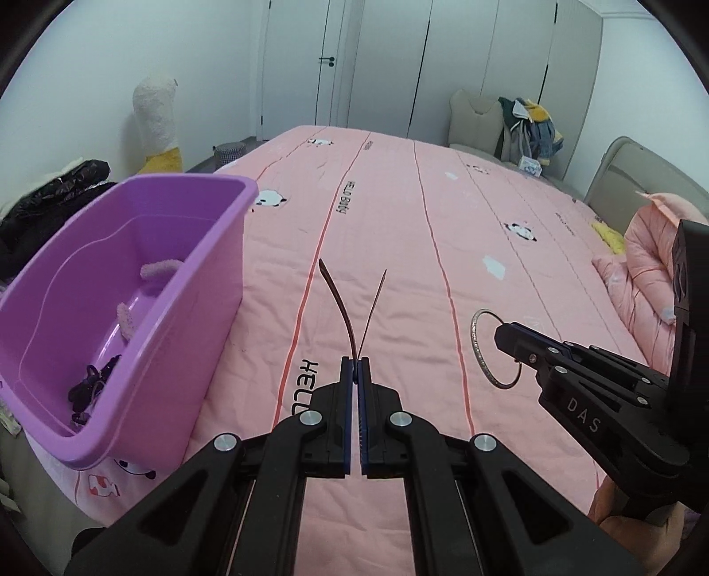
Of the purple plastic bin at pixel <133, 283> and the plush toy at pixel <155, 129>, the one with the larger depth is the plush toy.
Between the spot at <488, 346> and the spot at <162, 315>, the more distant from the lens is the spot at <488, 346>.
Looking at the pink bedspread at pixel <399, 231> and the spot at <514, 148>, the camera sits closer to the pink bedspread at pixel <399, 231>.
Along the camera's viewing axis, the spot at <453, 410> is 32.1 centimeters out.
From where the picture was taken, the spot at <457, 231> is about 65.1 centimeters away.
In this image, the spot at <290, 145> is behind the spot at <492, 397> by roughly 63.1 centimeters.
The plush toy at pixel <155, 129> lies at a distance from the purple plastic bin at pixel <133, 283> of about 135.4 centimeters.
